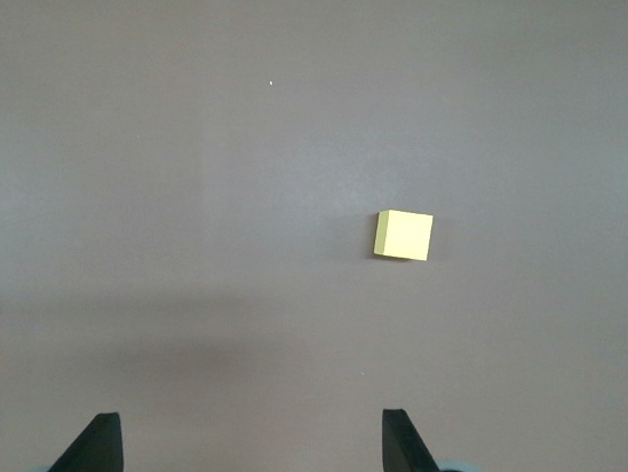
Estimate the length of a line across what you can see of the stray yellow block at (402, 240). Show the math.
Actual span ~ 6.0 cm
Edges: (400, 257), (406, 212)
Span in pixels = sqrt((406 - 400)**2 + (257 - 212)**2) = 45 px
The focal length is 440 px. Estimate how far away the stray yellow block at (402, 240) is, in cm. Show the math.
Distance from the camera = focal length * actual span / span in pixels = 440 * 6.0 / 45 = 58.7 cm
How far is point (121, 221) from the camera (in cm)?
64.8
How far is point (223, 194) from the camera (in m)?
0.65
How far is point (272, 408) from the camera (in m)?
0.67
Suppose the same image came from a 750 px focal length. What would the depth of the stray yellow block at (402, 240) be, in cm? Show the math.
Distance from the camera = focal length * actual span / span in pixels = 750 * 6.0 / 45 = 100.0 cm
